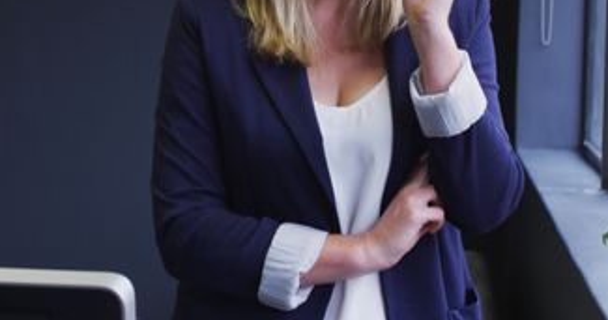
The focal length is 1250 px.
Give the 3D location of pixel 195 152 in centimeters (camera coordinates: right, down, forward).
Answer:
(-12, -1, 144)

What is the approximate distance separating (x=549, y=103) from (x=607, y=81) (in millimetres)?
637

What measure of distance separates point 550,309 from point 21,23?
2.57 metres

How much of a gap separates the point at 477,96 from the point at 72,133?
343 centimetres

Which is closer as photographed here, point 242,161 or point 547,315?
point 242,161

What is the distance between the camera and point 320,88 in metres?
1.45

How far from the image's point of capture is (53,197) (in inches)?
185

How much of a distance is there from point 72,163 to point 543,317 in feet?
7.44

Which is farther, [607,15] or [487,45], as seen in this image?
[607,15]

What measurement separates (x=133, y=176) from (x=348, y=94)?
3260 millimetres

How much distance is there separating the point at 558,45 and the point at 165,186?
274 centimetres

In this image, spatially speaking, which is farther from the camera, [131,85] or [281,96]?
[131,85]

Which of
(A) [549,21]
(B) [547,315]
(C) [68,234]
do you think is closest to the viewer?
(B) [547,315]

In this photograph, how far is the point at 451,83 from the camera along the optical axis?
1.37m

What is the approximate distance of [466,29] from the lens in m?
1.48

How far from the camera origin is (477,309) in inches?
57.4

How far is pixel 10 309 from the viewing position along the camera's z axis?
71cm

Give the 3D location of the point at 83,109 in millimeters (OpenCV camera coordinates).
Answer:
(-816, -187, 4636)

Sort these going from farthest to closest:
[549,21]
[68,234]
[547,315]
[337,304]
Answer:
1. [68,234]
2. [549,21]
3. [547,315]
4. [337,304]

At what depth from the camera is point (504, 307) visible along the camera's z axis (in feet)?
13.0

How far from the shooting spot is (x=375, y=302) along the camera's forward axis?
1.41 meters

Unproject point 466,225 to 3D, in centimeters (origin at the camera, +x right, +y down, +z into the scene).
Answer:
(18, 7, 142)

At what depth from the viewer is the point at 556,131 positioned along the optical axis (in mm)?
4033
